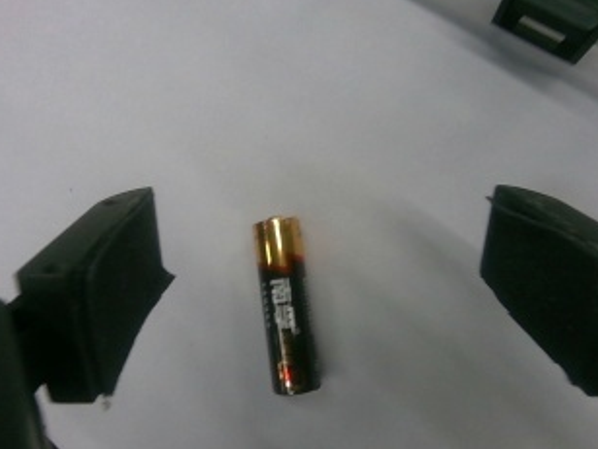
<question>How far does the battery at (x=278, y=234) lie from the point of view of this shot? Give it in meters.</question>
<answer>Estimated at 0.122 meters.</answer>
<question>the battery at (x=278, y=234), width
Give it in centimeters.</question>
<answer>My estimate is 1.3 centimeters.</answer>
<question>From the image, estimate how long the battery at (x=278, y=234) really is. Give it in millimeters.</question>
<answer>About 51 millimeters.</answer>
